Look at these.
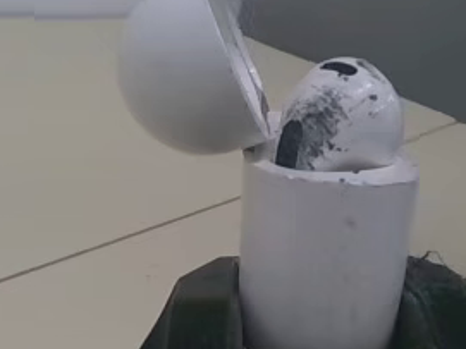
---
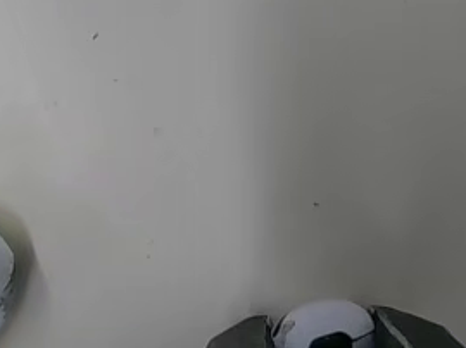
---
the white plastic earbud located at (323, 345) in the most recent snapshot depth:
9.2cm
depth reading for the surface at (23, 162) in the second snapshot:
10.0cm
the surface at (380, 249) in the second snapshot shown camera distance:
10.1cm
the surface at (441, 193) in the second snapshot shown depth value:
10.0cm
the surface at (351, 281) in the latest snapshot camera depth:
10.1cm
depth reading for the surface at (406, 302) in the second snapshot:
10.2cm
